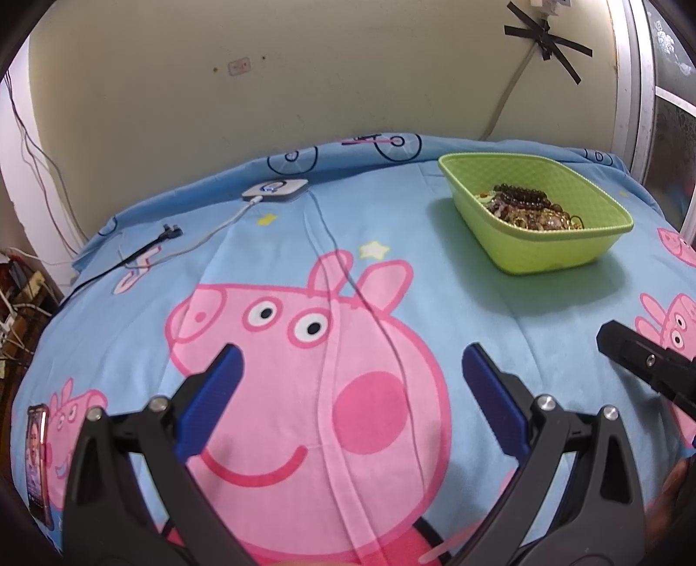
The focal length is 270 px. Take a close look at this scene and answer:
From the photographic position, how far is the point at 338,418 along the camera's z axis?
133 mm

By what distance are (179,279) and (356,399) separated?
0.230 metres

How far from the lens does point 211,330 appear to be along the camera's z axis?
192 mm

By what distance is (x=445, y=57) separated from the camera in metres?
0.282

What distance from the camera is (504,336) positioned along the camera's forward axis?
15.1cm

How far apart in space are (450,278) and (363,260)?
0.073m

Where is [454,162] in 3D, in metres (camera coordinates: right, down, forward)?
(0.116, -0.128, 0.268)

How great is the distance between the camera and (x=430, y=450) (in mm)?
110

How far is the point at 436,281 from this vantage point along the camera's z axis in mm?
197

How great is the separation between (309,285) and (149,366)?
0.518 feet

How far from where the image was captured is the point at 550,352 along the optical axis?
133 millimetres

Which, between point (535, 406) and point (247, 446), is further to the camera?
point (247, 446)

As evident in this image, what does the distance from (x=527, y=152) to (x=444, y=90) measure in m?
0.164

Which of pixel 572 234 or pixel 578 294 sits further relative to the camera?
pixel 578 294

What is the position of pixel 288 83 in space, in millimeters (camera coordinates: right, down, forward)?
(-92, -279, 307)

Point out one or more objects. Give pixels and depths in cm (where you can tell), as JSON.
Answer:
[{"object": "black cable", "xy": [147, 248]}, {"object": "phone", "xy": [37, 456]}, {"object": "small white charger", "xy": [275, 190], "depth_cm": 35.4}, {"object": "lime green plastic basket", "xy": [604, 209]}]

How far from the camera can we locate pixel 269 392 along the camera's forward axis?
0.488ft

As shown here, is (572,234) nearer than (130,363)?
Yes
